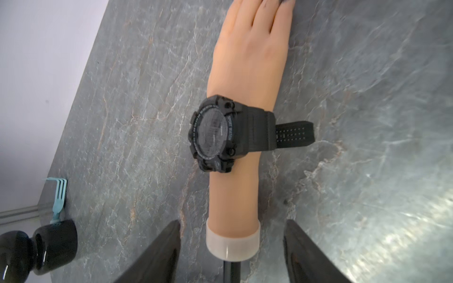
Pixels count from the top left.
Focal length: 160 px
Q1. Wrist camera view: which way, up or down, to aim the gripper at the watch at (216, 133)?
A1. Up.

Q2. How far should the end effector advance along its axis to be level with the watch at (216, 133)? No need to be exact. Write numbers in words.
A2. Four centimetres.

